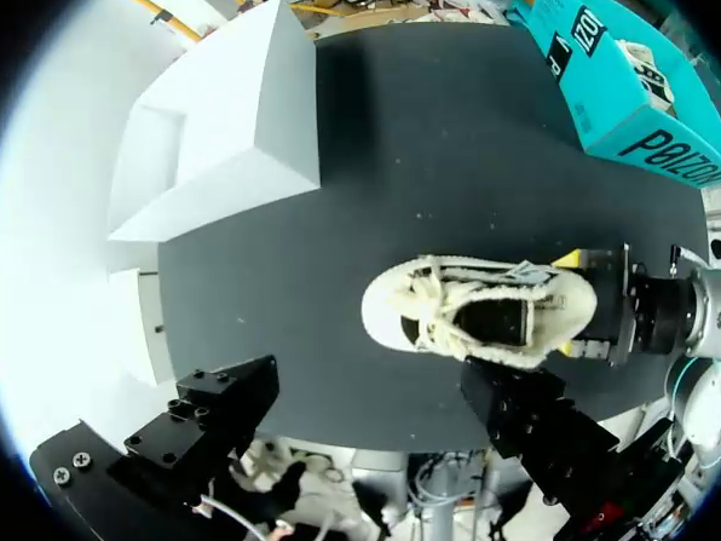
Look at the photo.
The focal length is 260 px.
Roughly how far is the spot at (x=321, y=225) from the spot at (x=305, y=231) in the actual scene in centimetres? Answer in a sentence.
The distance of the spot at (x=321, y=225) from the spot at (x=305, y=231) is about 2.3 cm.
Roughly how far is the spot at (x=584, y=252) from the spot at (x=352, y=173) in the actual scene in centimetres? Answer in a sentence.
The distance of the spot at (x=584, y=252) from the spot at (x=352, y=173) is about 29.2 cm.
Roughly how far is the spot at (x=385, y=309) from the spot at (x=254, y=462) in the actual scene in centimetres? Answer in a sentence.
The distance of the spot at (x=385, y=309) from the spot at (x=254, y=462) is about 175.5 cm.
Work out how far the spot at (x=352, y=173) is from the camera's viewpoint. Measure in centimetres. Answer in a sentence.
The distance from the camera to the spot at (x=352, y=173) comes out to 30.7 cm.
Pick the farther one: the spot at (x=321, y=225) or the spot at (x=254, y=462). Answer in a sentence.
Of the spot at (x=321, y=225) and the spot at (x=254, y=462), the one farther from the camera is the spot at (x=254, y=462).
